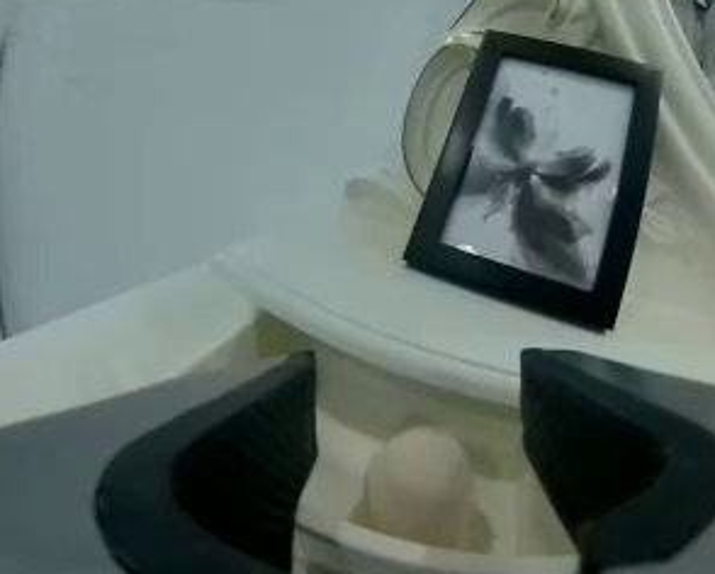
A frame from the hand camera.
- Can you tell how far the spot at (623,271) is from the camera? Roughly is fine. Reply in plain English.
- The spot at (623,271) is at a depth of 6 inches.
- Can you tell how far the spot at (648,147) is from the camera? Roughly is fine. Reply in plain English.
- The spot at (648,147) is at a depth of 6 inches.
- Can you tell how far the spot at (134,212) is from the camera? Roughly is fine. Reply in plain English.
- The spot at (134,212) is at a depth of 17 inches.
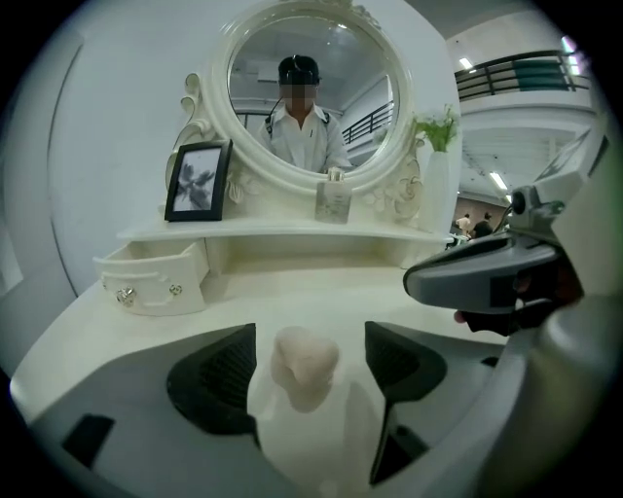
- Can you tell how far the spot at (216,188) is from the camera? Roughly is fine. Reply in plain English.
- The spot at (216,188) is at a depth of 8 inches.
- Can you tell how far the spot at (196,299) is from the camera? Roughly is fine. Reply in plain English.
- The spot at (196,299) is at a depth of 6 inches.
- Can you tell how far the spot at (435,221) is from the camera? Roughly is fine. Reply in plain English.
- The spot at (435,221) is at a depth of 13 inches.
